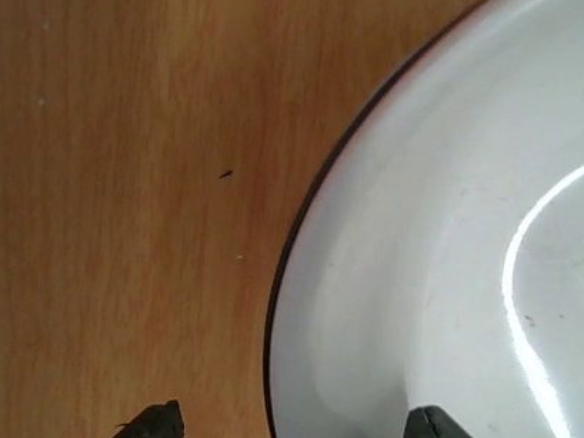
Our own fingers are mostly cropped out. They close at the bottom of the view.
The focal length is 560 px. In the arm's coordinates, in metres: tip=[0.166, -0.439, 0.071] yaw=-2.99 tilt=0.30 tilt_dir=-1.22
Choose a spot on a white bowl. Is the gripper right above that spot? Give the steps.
White bowl: at (516, 256)
Spot straight below the gripper: (291, 434)
Offset right in the picture ≈ 0.047 m
Offset up in the picture ≈ 0.025 m
Picture right, in the arm's axes = (cos(yaw), sin(yaw)) = (cos(-2.99), sin(-2.99)) = (-0.989, -0.151)
Picture up, in the arm's axes = (-sin(yaw), cos(yaw)) = (0.151, -0.989)
Move = offset right × picture right + offset up × picture up = 0.047 × (-0.989, -0.151) + 0.025 × (0.151, -0.989) = (-0.043, -0.032) m
Goal = tip + move = (0.166, -0.439) + (-0.043, -0.032) = (0.123, -0.471) m
Distance to move = √((-0.043)² + (-0.032)²) = 0.054 m
Lined up (within 0.02 m)? 0.054 ≥ 0.02, so no
